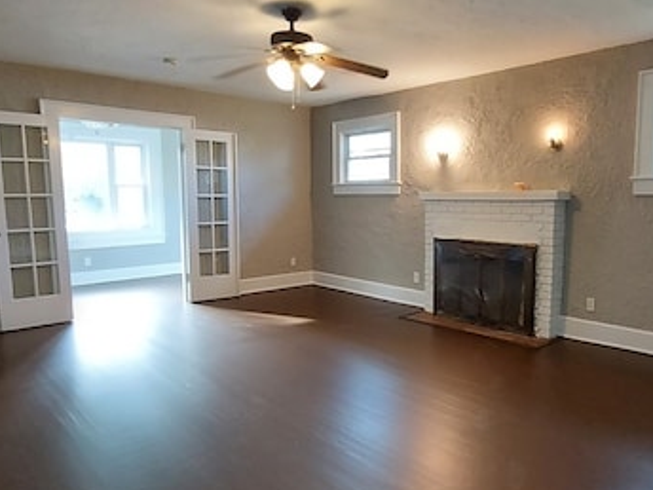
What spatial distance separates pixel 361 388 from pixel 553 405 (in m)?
1.23

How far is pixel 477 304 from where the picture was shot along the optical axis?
5014 millimetres

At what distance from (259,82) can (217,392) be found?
11.6 ft

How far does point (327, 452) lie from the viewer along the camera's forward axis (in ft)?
8.68

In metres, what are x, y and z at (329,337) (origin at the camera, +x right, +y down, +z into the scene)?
(0.05, 0.83, 4.76)

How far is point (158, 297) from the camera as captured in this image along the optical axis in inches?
271

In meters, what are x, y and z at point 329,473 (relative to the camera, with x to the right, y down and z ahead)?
(0.02, 1.07, 2.45)

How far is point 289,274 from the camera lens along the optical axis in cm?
729

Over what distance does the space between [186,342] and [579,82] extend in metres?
4.07

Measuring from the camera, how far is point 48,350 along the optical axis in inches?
181

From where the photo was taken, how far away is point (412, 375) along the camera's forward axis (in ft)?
12.2

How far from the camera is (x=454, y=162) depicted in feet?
17.9

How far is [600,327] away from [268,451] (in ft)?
10.3

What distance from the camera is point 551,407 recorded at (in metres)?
3.08

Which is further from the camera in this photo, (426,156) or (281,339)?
(426,156)

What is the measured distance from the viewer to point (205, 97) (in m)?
6.39

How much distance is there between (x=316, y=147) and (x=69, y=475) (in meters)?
5.38

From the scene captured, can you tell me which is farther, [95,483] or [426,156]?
[426,156]

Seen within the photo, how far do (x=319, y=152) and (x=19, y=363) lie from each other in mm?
4268

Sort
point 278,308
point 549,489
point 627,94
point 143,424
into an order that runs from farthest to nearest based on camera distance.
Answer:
point 278,308 → point 627,94 → point 143,424 → point 549,489

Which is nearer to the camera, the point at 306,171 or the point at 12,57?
the point at 12,57

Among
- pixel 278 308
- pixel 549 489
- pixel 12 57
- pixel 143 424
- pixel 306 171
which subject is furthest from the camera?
pixel 306 171

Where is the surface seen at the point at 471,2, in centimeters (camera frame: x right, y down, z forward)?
(92, -152, 322)
